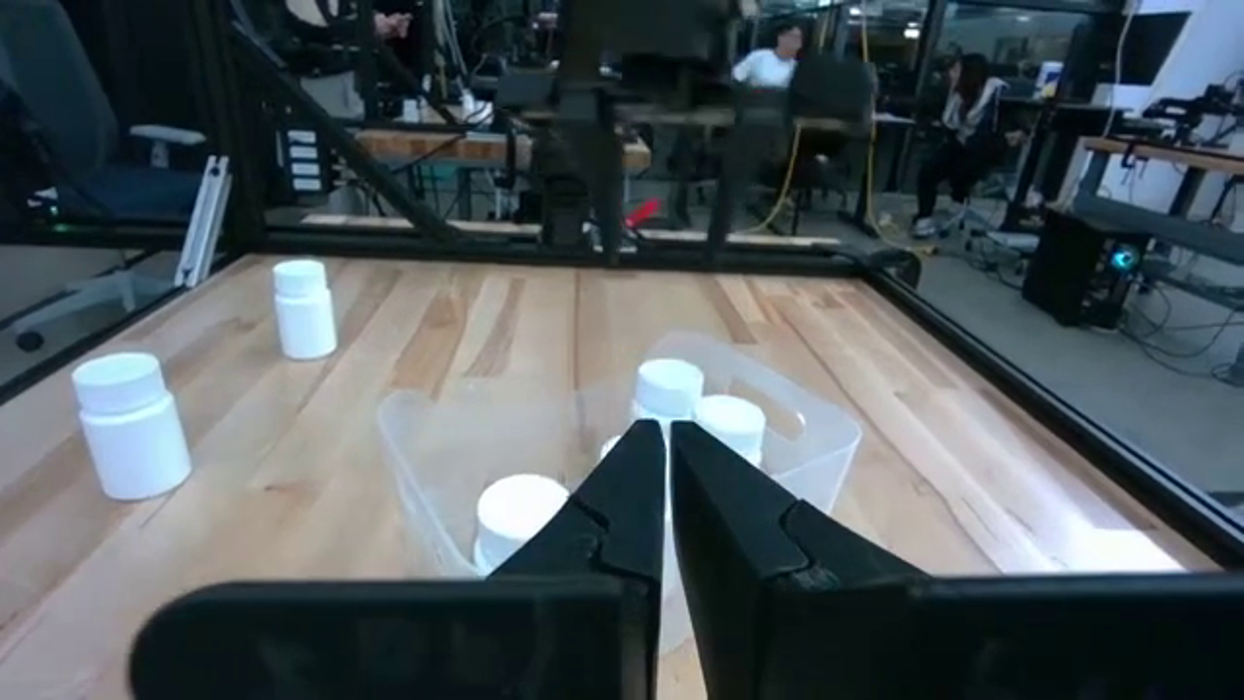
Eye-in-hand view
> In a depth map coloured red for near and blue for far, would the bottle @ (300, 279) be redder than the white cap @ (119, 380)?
no
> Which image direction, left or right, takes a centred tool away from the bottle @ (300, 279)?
right
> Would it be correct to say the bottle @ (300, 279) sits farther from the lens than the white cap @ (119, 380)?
yes
